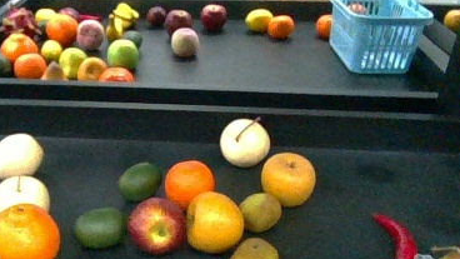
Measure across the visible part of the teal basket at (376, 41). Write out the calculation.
Real size ≈ 28.4 cm
Edges: (333, 18), (433, 18)
Size in pixels = 433 - 333 = 100 px
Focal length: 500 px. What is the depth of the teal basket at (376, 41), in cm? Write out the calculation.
Depth = focal length * real size / size in pixels = 500 * 28.4 / 100 = 142.0 cm
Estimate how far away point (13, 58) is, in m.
1.446
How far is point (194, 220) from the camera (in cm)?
71.4
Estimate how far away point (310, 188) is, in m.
0.822
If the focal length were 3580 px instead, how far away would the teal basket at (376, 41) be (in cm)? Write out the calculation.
Depth = focal length * real size / size in pixels = 3580 * 28.4 / 100 = 1016.7 cm
